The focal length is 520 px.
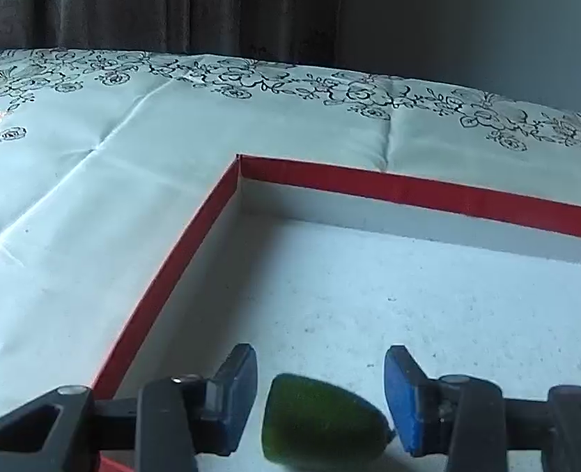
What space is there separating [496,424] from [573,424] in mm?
15

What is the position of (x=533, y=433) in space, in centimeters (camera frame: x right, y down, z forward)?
(4.6, 3.8, 8.6)

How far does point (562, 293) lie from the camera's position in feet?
0.81

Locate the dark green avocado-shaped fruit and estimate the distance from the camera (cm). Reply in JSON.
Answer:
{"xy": [321, 430], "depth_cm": 14.2}

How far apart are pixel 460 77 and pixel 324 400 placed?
43.13 inches

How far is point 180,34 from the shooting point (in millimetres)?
807

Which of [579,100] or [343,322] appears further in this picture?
[579,100]

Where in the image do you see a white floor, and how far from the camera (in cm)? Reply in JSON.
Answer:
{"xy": [337, 299], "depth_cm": 23.7}

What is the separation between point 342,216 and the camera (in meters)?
0.28

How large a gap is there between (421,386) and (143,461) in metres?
0.06

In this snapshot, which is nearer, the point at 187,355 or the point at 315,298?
the point at 187,355

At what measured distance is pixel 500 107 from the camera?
471mm

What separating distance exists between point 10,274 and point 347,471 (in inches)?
7.34

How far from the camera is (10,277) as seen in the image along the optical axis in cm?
23.4

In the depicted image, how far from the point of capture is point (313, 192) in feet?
0.92

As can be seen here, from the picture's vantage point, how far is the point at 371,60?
1.20m

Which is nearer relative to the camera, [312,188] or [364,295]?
[364,295]

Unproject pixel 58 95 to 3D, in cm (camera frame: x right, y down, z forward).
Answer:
(-20.8, -12.4, 42.0)

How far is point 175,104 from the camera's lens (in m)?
0.41
